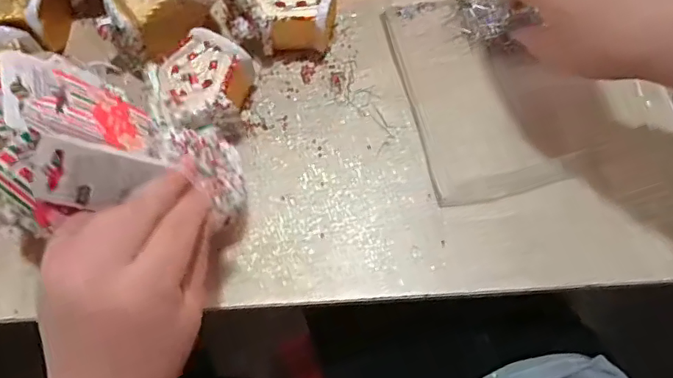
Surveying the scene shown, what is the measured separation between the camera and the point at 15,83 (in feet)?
0.914

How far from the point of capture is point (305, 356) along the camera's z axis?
558mm

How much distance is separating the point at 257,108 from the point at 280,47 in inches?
2.01

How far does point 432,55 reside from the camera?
16.31 inches

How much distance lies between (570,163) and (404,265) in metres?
0.147

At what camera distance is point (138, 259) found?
0.809 feet

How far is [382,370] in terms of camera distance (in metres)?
0.574

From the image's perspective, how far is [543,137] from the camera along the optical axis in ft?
1.280

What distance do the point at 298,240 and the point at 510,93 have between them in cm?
19.6

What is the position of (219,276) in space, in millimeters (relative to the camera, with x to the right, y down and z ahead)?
(-76, 57, 351)

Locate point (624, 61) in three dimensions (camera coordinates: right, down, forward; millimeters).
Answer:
(171, -76, 304)

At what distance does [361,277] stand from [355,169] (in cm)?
7.8

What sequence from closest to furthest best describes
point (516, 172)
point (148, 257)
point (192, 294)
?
point (148, 257) → point (192, 294) → point (516, 172)

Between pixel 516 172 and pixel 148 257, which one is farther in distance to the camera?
pixel 516 172

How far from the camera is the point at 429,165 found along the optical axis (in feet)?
1.268

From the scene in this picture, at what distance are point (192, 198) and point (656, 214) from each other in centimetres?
32.3

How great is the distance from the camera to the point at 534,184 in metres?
0.383

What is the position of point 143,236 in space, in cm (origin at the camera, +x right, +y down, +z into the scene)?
(-9.2, 2.2, 25.4)

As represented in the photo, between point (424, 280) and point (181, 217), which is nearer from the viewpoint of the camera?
point (181, 217)

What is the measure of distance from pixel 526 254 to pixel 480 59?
0.155m

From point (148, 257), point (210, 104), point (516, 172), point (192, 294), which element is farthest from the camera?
point (516, 172)

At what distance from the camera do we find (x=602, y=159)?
0.385m
